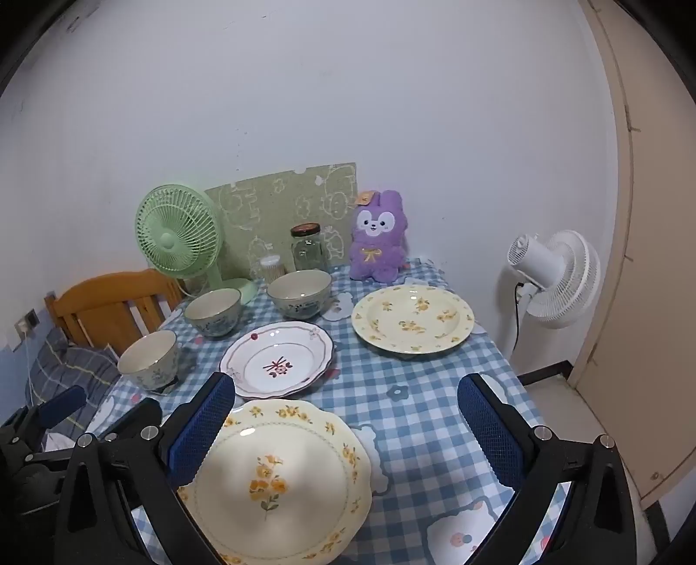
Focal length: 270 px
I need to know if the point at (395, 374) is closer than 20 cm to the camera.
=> No.
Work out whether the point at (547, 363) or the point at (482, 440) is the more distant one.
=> The point at (547, 363).
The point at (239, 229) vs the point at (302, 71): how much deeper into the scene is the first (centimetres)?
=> 19.4 cm.
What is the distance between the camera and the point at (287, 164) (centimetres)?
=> 60.1 cm.
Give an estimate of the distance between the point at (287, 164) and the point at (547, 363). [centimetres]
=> 138.6 cm.
